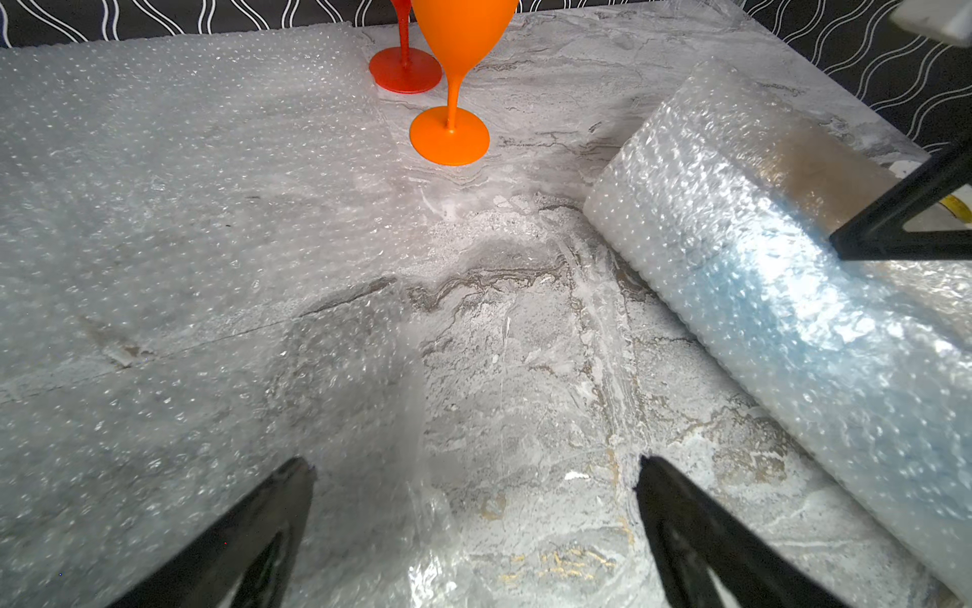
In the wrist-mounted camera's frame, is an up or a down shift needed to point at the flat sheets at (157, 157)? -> Up.
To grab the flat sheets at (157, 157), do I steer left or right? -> Left.
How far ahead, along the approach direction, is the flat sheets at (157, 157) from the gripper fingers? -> 215 mm.
